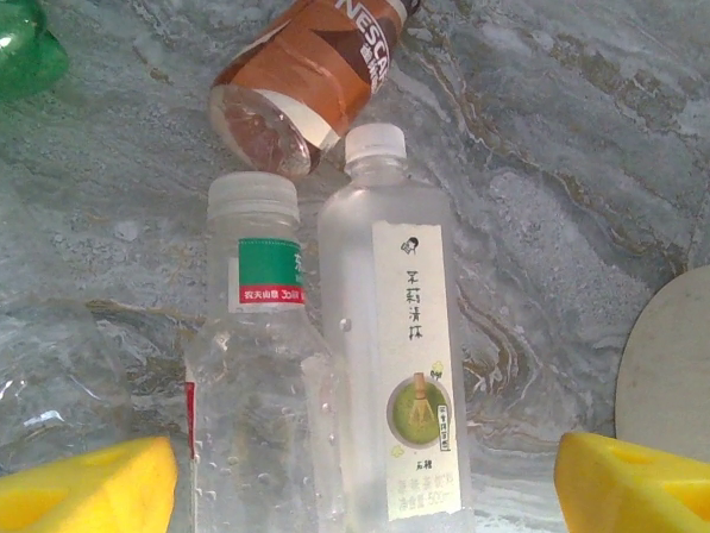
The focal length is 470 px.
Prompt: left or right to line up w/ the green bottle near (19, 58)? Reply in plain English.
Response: Left, that's it.

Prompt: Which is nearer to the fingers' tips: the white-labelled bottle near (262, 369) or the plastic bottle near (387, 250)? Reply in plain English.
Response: The white-labelled bottle is the nearer one.

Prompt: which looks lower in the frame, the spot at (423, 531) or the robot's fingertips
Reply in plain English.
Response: The spot at (423, 531) is lower in the frame.

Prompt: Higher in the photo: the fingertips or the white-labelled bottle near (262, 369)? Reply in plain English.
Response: In the photo, the white-labelled bottle near (262, 369) appears higher than the fingertips.

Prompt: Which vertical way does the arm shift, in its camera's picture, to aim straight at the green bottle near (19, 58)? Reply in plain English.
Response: Up, in the image.

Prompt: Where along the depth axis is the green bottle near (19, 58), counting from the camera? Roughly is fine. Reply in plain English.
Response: Somewhere near 8 inches.

